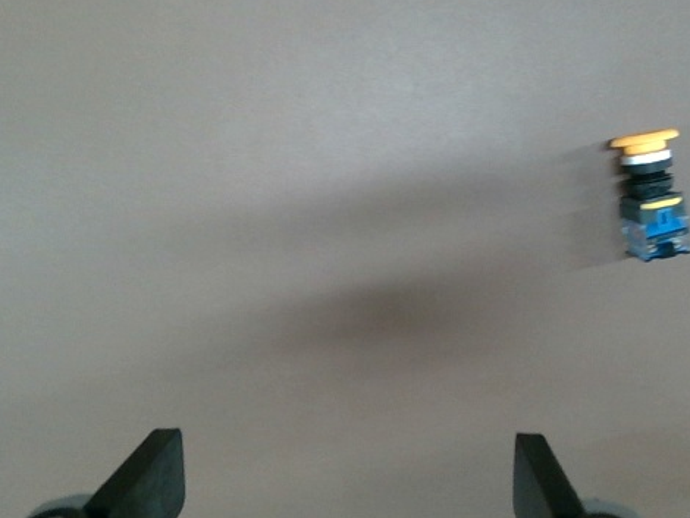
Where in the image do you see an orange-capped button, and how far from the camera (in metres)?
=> <649, 195>, 0.337 m
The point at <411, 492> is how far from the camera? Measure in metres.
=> 0.425
